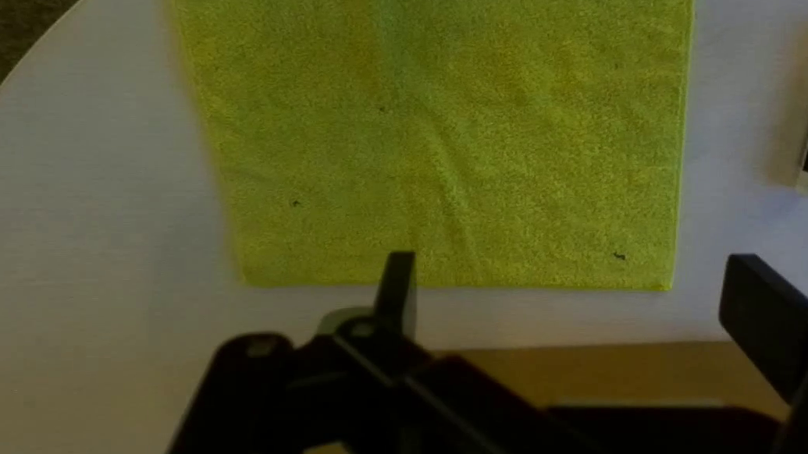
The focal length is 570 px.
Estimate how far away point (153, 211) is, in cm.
48.5
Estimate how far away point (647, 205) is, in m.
0.456
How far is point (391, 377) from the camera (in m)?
0.098
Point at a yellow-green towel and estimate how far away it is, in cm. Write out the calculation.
Location: (438, 51)
Endpoints: (197, 99), (684, 99)
Span in pixels = 684 - 197 = 487 px
True span ≈ 36.8 cm
Distance from the camera = focal length * true span / span in pixels = 570 * 36.8 / 487 = 43.1 cm
